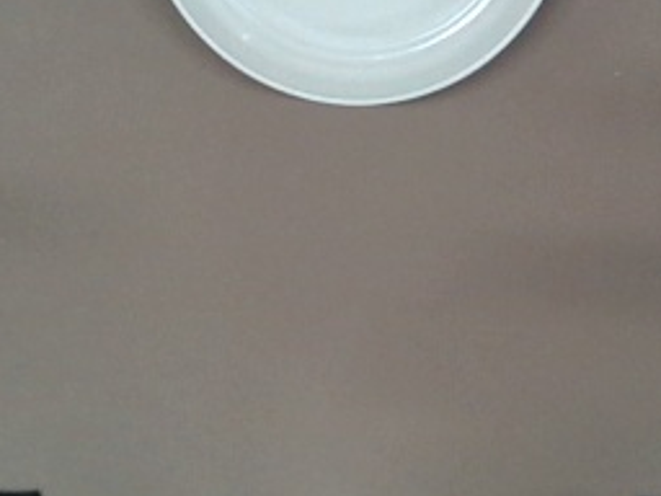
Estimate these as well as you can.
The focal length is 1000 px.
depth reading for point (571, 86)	0.491 metres
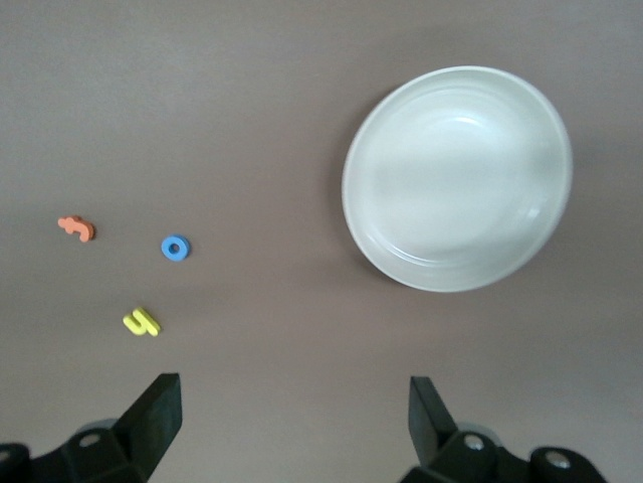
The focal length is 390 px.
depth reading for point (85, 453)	0.100 metres
